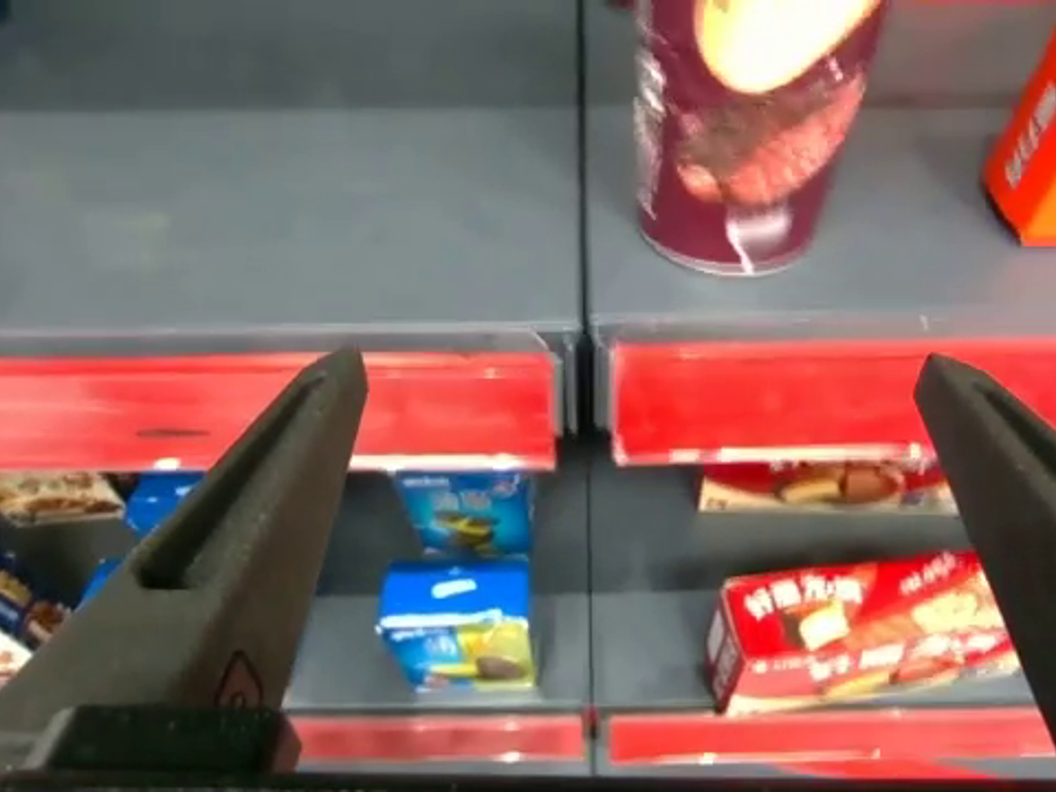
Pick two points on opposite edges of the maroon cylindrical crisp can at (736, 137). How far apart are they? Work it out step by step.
Actual size ≈ 6.2 cm
Endpoints: (636, 137), (843, 137)
Apparent size = 843 − 636 = 207 px
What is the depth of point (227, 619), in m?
0.075
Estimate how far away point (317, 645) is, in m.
0.563
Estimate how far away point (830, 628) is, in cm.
46.8
